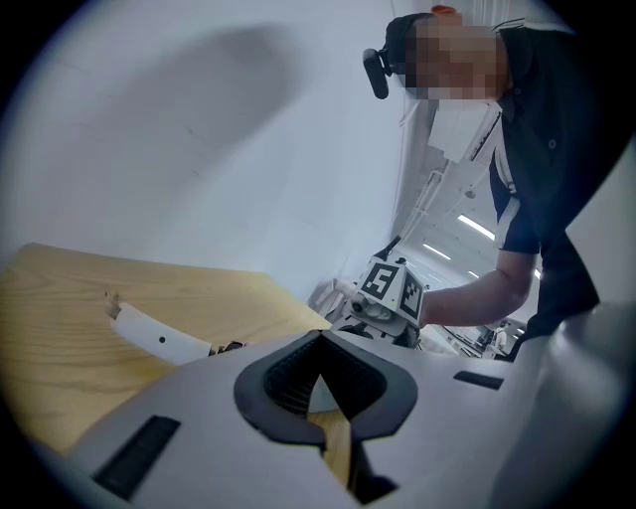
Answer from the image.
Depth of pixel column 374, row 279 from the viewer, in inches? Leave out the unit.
8.4
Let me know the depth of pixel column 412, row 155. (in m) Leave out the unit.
1.894
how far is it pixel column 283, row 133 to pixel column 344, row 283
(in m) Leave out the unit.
0.901
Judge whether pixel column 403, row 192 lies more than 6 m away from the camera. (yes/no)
No
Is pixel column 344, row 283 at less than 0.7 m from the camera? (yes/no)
No
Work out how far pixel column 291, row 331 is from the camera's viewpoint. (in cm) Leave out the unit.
29.4
